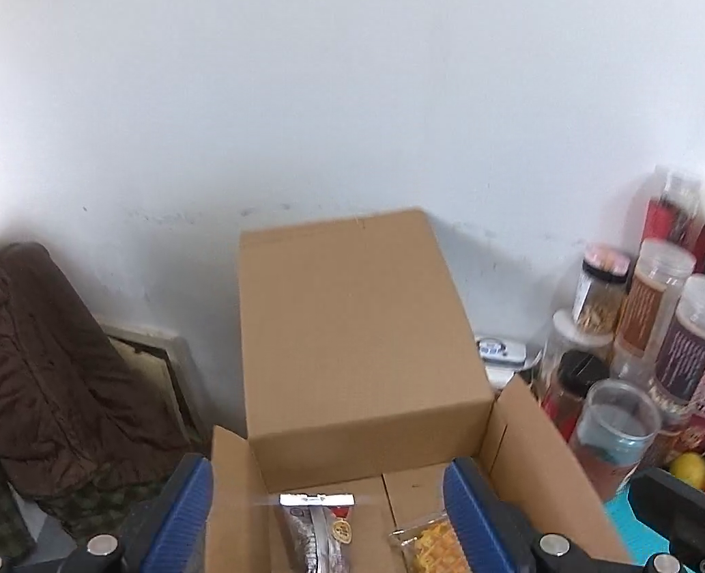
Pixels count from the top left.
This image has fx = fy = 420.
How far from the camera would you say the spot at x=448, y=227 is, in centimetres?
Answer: 50.6 cm
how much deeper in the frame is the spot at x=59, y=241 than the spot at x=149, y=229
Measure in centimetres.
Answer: 13.5 cm
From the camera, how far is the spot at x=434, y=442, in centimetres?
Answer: 38.2 cm
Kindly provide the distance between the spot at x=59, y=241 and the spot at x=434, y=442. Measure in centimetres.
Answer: 95.2 cm
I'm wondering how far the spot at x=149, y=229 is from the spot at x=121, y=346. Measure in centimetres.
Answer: 34.1 cm
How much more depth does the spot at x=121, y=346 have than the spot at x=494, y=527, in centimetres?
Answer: 79.3 cm
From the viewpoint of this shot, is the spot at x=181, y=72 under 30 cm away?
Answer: No
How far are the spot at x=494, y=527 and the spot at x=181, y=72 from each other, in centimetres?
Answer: 65.2 cm
